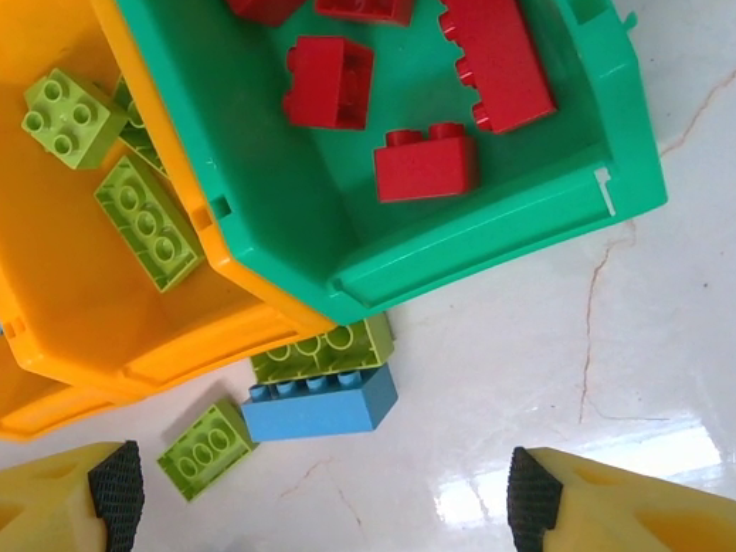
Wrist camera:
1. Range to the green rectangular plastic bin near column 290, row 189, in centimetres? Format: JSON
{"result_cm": 20.5}
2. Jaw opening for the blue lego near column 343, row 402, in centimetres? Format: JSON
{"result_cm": 2.5}
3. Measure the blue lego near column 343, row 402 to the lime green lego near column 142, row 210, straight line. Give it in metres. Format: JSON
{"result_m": 0.137}
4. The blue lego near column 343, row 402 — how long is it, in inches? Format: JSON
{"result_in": 2.7}
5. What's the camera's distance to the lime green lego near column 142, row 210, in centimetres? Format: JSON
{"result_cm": 27.6}
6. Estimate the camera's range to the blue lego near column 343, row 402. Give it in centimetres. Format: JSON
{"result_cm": 23.1}
